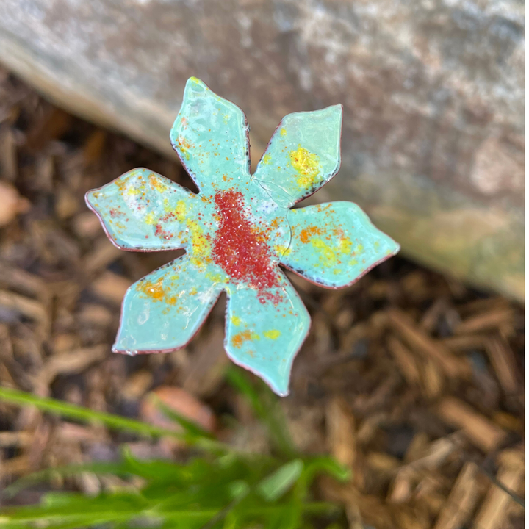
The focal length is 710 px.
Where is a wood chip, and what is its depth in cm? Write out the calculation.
Position in the image: (427, 344)
Edge pixels: (388, 313), (467, 376)
Span in pixels = √((467 - 388)² + (376 - 313)²) = 101 px
Actual span ≈ 4.5 cm
Depth = focal length × actual span / span in pixels = 710 × 4.5 / 101 = 31.6 cm
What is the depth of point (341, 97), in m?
0.24
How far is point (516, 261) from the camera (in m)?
0.27
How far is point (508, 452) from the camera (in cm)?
28.6
